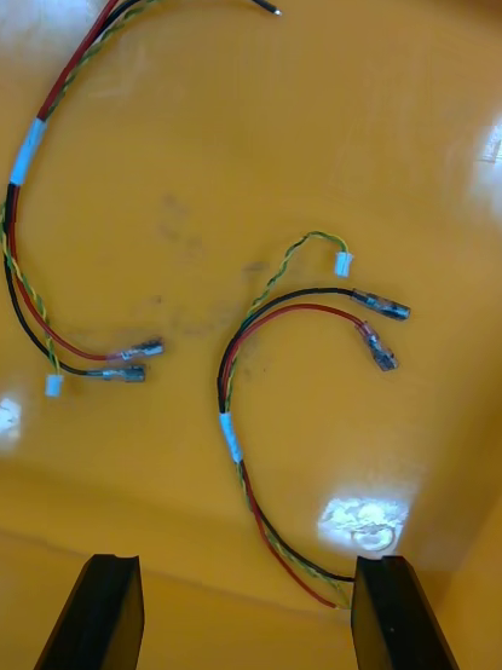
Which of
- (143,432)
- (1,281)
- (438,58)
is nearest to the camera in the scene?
(438,58)

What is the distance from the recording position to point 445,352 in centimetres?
19.0

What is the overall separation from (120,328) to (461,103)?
14.6 cm

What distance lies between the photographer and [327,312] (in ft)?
0.605

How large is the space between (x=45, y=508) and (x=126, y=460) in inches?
1.85

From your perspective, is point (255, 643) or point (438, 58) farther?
point (255, 643)

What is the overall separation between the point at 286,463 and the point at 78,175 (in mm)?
141

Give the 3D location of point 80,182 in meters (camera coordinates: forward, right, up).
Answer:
(0.169, -0.060, 0.054)

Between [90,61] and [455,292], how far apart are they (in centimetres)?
15.3

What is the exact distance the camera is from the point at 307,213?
173 mm

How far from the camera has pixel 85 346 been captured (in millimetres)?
189

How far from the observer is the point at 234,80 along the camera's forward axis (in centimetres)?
15.9

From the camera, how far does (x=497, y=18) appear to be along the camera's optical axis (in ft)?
0.503

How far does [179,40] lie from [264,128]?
0.039 meters

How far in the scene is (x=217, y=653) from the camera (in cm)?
20.5

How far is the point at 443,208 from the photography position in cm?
17.2

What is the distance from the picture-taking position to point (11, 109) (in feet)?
0.529

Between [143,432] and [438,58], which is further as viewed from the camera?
[143,432]

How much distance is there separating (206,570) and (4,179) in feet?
0.620

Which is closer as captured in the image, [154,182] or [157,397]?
[154,182]

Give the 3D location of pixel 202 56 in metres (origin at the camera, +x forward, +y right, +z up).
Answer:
(0.156, -0.016, 0.092)

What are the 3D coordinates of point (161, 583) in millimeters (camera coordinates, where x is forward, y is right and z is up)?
(225, -43, -118)

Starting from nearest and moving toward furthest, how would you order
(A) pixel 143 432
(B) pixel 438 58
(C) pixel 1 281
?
(B) pixel 438 58, (C) pixel 1 281, (A) pixel 143 432
